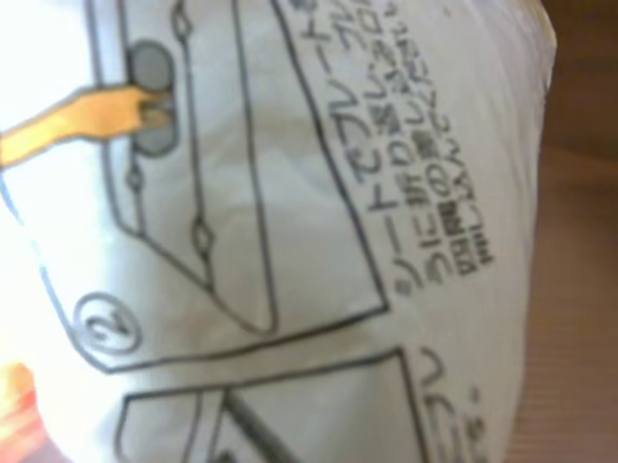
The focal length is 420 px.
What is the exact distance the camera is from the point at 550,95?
15.9 cm

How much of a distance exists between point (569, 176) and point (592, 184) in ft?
0.036

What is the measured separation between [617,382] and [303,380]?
7.63 inches

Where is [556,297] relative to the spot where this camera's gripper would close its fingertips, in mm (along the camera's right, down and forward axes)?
(102, -6, 79)

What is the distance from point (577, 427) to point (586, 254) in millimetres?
81

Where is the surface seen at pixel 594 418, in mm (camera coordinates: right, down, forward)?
(129, 85, 184)

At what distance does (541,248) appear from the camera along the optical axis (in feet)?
0.556

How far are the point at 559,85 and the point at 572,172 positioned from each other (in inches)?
1.38

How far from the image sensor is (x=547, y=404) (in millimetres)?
181

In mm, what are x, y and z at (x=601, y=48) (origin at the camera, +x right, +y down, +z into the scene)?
(114, -72, 157)

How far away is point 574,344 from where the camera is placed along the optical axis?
17.7cm

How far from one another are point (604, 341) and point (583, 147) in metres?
0.086

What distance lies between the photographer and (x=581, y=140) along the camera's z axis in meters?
0.163

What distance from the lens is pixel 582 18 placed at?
6.11 inches

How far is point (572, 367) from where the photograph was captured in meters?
0.179

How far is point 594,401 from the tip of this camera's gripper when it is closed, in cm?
15.9

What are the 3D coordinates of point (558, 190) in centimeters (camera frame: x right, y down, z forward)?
(10.2, -1.7, 16.6)

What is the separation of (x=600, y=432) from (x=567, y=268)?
0.082 m

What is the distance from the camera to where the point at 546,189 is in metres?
0.166

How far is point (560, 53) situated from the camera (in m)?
0.157
